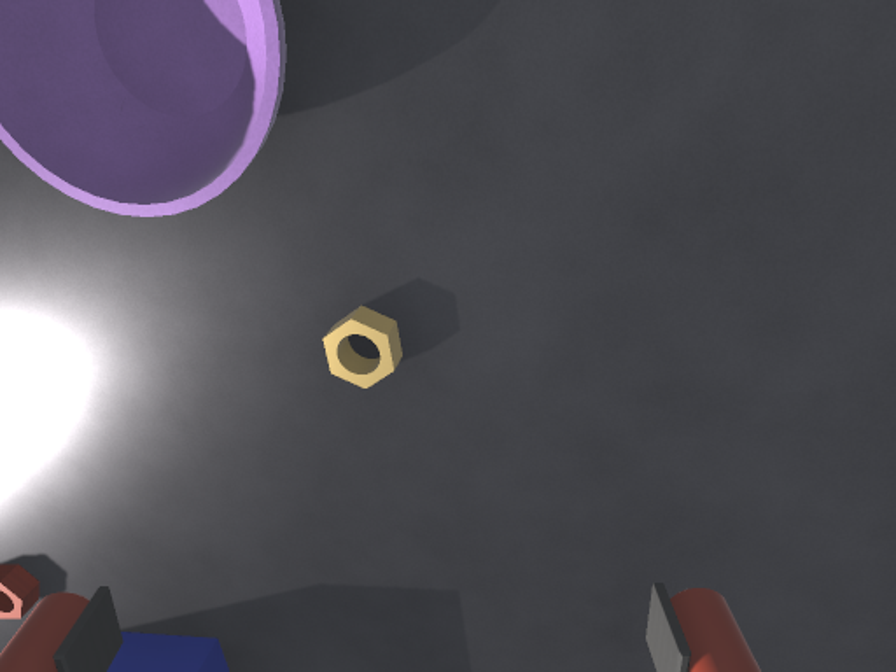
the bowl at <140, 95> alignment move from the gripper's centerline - 6.8 centimetres left / 9.1 centimetres up
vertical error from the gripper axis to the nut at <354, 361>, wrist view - 1.8 centimetres up
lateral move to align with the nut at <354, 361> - 1.5 centimetres left
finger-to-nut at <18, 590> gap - 21.5 centimetres
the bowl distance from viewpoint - 17.8 centimetres
